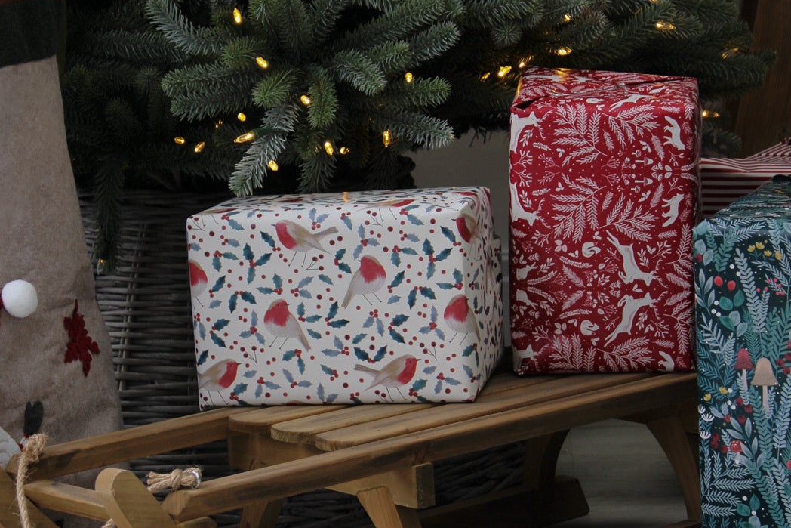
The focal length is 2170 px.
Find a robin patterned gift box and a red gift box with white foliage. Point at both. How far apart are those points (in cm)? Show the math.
Robin patterned gift box: at (346, 298), depth ≈ 190.1 cm
Red gift box with white foliage: at (603, 221), depth ≈ 193.6 cm
Gap in the image plane ≈ 23.9 cm
Depth gap = 193.6 - 190.1 = 3.5 cm
Distance = sqrt(gap in the image plane^2 + depth gap^2) = sqrt(23.9^2 + 3.5^2) = 24.2 cm
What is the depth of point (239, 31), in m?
2.023
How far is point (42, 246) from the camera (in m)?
1.911
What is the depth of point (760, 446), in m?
1.826
